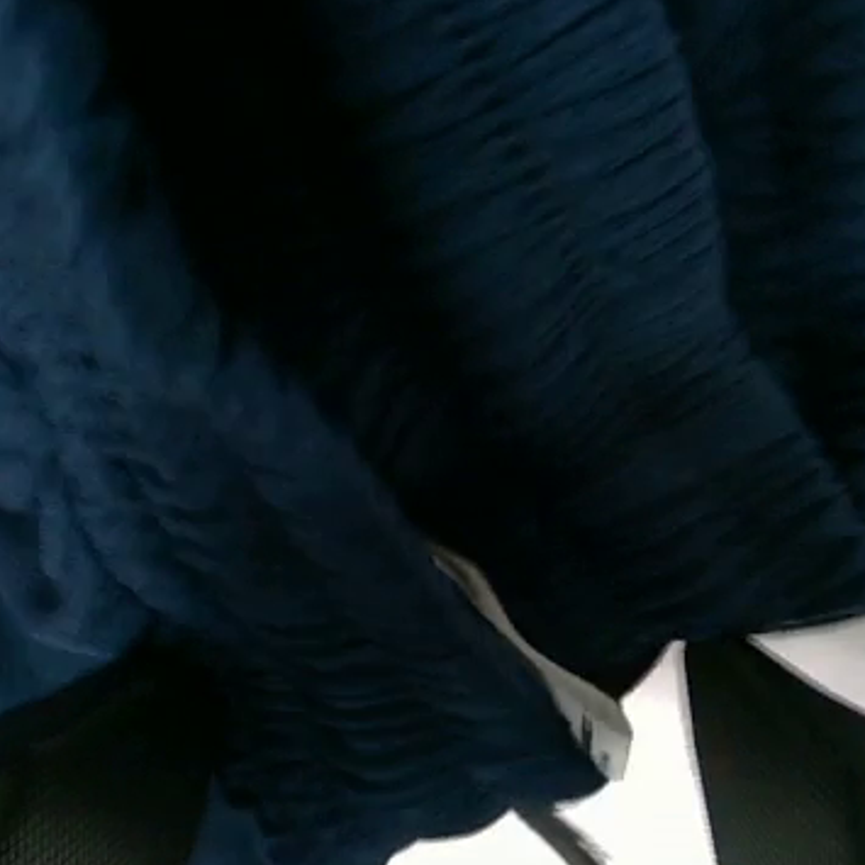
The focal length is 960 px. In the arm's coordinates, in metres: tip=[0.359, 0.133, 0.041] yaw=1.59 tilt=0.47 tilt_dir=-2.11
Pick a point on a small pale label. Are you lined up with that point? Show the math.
Small pale label: at (588, 722)
Spot straight below the gripper: (457, 627)
Error right in the image ≈ 0.026 m
Error up in the image ≈ 0.001 m
Image right, in the arm's axes = (cos(yaw), sin(yaw)) = (cos(1.59), sin(1.59)) = (-0.019, 1.000)
Image up, in the arm's axes = (-sin(yaw), cos(yaw)) = (-1.000, -0.019)
Move = error right × image right + error up × image up = 0.026 × (-0.019, 1.000) + 0.001 × (-1.000, -0.019) = (-0.001, 0.026) m
Goal = tip + move = (0.359, 0.133) + (-0.001, 0.026) = (0.358, 0.159) m
Length of the move = √((-0.001)² + 0.026²) = 0.026 m
Lined up (within 0.02 m)? 0.026 ≥ 0.02, so no
